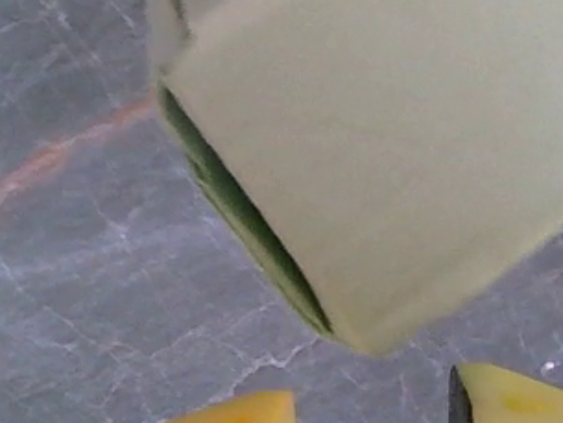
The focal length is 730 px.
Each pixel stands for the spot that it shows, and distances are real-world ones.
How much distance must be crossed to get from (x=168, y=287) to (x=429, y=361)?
0.085 m

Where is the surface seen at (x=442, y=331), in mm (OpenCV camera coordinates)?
(49, 37, 223)

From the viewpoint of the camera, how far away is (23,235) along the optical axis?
0.182m

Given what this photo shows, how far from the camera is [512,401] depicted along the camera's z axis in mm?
81

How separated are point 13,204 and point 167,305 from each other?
0.047m

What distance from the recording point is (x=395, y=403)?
0.758ft

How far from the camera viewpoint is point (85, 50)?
0.166m

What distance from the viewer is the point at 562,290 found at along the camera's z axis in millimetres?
226

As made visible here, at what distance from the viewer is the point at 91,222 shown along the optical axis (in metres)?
0.184

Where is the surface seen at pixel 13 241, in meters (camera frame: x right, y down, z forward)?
(-0.063, 0.007, 0.183)

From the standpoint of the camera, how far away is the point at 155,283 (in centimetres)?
19.5

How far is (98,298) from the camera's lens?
0.194 meters

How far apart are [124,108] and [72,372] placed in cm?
7.4

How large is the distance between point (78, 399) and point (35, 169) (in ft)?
0.220

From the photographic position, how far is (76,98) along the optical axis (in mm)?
170

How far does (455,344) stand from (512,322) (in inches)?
0.78

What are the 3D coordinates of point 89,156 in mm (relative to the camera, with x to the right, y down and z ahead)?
(-45, -13, 177)
